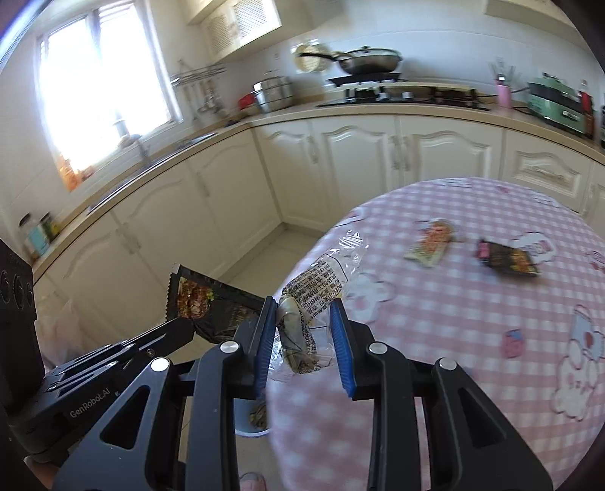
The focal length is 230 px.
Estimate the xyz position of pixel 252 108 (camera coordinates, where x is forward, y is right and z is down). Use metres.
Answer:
(1.543, -0.377, -1.057)

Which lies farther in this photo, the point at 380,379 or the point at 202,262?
the point at 202,262

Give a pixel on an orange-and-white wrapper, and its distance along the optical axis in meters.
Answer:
(432,242), 0.255 meters

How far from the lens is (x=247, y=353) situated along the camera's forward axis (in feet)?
0.257

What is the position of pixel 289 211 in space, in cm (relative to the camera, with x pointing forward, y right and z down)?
(151.3, -8.1, -22.4)

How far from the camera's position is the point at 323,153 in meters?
1.048

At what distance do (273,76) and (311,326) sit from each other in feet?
5.474

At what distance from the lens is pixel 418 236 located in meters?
0.273

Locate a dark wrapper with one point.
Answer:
[506, 259]

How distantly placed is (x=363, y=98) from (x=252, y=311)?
1119mm

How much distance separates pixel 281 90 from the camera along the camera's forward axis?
131.8 cm

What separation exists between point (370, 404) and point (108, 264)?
1112 millimetres

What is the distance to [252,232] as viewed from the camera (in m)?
1.430

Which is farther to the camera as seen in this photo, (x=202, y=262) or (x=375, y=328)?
(x=202, y=262)

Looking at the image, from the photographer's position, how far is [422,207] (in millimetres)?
316

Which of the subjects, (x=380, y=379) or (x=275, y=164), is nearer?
(x=380, y=379)

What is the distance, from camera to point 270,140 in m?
1.199

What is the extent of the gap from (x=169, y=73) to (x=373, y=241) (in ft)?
5.974

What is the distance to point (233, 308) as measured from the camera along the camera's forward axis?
0.559 ft
